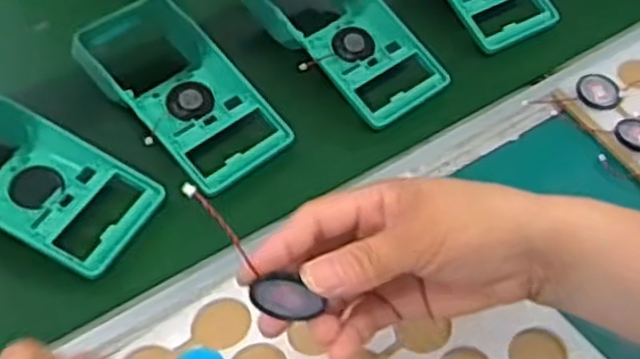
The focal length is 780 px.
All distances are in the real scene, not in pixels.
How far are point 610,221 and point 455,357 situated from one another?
14.4 centimetres

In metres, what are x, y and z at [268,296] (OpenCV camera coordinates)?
(-0.021, 0.052, 0.361)

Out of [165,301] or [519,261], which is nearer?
[519,261]

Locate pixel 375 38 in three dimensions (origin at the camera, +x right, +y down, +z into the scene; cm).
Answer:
(4.9, -12.2, 66.6)

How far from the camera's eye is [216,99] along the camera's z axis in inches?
24.81

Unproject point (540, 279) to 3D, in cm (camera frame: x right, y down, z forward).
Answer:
(10.5, 4.8, 36.1)

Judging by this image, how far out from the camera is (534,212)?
0.352m

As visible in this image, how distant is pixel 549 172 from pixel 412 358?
0.187 meters

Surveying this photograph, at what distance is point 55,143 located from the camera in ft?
1.989

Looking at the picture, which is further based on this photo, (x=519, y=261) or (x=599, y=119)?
(x=599, y=119)

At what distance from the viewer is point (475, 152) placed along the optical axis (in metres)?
0.586

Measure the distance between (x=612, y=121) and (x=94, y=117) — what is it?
42.4 cm

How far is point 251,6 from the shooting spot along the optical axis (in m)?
0.678

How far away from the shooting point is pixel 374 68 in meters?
0.634

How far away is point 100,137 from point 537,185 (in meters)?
0.353

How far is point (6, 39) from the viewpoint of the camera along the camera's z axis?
744mm

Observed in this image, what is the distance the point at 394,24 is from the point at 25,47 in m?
0.329

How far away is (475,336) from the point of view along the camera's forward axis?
46.1 cm

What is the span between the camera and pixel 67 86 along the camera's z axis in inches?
28.02

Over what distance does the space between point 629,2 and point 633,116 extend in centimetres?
18.5
